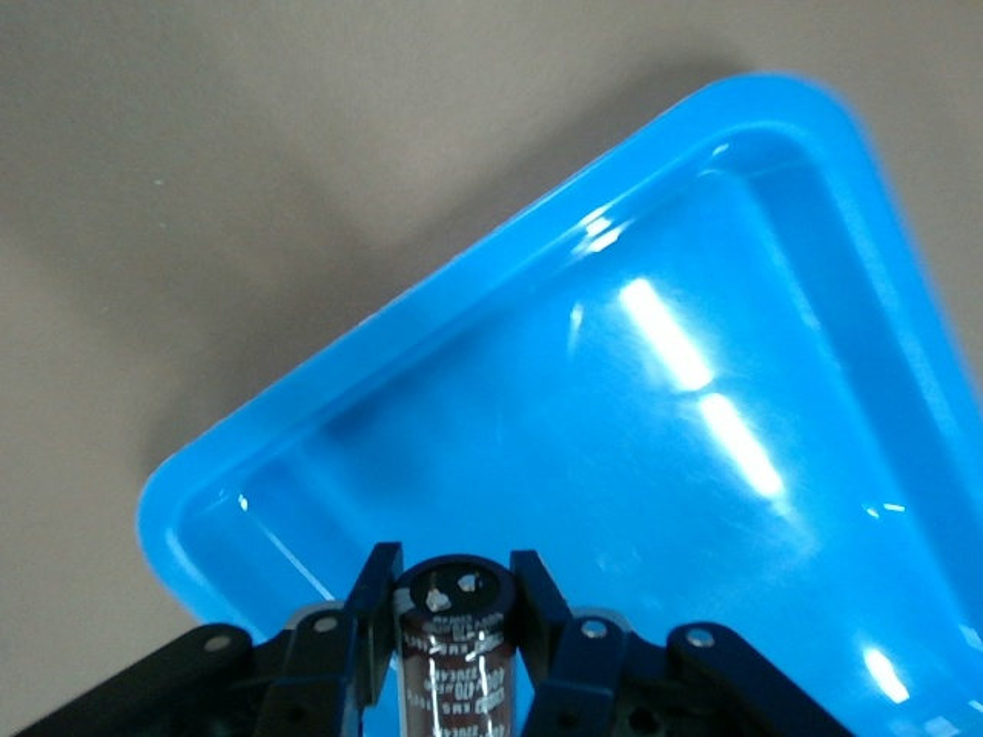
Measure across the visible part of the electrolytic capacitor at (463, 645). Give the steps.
Physical span ≈ 2.6 cm
Endpoints: (397, 645), (515, 645)
Span in pixels = 515 - 397 = 118 px
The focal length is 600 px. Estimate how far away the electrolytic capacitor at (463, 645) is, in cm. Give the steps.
Depth = focal length × physical span / span in pixels = 600 × 2.6 / 118 = 13.2 cm
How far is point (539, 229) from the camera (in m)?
0.163
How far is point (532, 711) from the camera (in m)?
0.086
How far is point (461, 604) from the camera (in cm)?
12.9
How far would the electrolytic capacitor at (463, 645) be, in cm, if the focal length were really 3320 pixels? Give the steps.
Depth = focal length × physical span / span in pixels = 3320 × 2.6 / 118 = 73.2 cm
